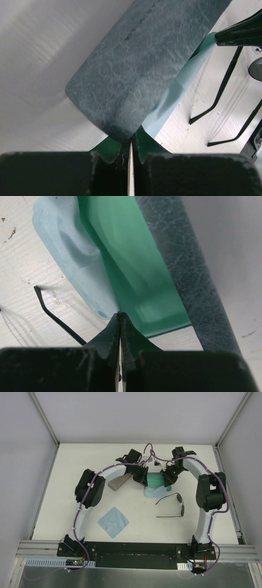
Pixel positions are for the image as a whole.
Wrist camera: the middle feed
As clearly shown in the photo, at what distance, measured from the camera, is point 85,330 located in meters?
0.215

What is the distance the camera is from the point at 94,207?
15.3cm

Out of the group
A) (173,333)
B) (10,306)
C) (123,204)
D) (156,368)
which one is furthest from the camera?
(10,306)

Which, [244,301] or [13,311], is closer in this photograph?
[244,301]

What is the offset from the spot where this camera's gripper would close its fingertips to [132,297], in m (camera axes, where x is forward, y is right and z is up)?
(0.029, 0.012, 0.015)

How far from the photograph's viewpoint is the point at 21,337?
0.802 ft

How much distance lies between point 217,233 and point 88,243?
10.8cm

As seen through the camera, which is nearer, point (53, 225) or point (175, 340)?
point (53, 225)

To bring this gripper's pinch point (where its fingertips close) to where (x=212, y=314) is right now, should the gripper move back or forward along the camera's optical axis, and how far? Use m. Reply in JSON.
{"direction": "back", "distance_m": 0.034}

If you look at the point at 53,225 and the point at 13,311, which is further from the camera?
the point at 13,311

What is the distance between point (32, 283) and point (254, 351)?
0.255m

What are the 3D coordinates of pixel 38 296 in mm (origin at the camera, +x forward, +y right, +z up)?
(204, -111, -3)

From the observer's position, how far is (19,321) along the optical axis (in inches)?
9.16

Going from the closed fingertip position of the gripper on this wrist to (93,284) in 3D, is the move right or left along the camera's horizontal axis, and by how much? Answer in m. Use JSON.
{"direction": "left", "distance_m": 0.024}

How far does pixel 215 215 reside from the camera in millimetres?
144

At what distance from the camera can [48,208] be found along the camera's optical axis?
0.492ft

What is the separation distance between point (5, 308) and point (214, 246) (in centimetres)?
26.0

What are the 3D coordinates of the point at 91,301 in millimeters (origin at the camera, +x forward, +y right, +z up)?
(170, -39, -8)

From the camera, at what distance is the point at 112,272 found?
0.171 metres

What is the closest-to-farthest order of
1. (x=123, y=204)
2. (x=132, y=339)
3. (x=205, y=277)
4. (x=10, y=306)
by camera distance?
(x=132, y=339) < (x=205, y=277) < (x=123, y=204) < (x=10, y=306)

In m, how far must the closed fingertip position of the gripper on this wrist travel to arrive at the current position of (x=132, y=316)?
0.039

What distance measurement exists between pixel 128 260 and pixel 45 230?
0.273 ft

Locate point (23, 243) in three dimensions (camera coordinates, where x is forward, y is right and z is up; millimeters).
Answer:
(186, -118, 56)

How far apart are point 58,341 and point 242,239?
23.5cm

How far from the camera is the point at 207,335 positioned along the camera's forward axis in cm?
12.0

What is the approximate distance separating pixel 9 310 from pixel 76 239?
0.156 m

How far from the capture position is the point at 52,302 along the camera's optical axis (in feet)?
0.686
